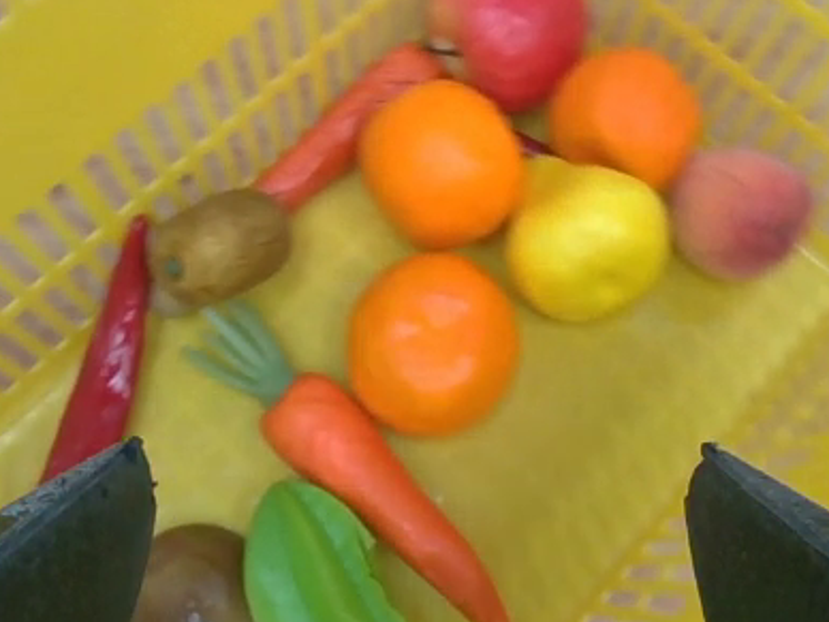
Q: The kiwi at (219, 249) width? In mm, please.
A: about 43 millimetres
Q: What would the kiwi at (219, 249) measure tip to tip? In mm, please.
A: about 65 millimetres
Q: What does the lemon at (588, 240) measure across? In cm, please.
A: about 7.4 centimetres
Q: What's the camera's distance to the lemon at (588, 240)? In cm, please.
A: about 40.1 centimetres
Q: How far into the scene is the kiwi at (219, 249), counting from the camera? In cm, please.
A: about 38.1 centimetres
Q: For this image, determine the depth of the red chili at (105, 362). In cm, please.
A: about 41.0 centimetres
